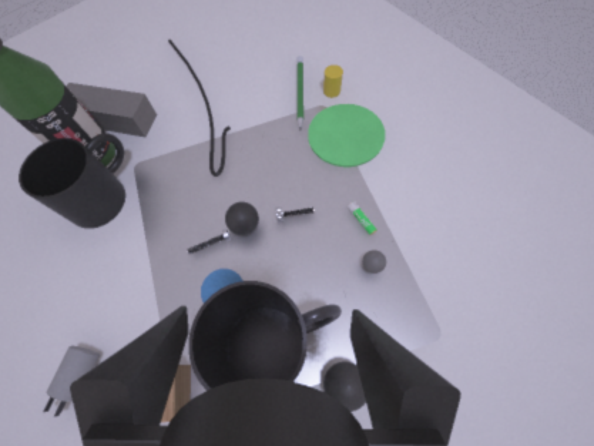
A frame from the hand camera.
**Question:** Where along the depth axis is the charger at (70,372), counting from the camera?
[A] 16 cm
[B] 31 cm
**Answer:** [B] 31 cm

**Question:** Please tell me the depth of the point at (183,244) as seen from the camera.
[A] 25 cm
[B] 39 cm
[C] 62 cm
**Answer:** [B] 39 cm

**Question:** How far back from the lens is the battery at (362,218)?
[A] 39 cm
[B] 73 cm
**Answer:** [A] 39 cm

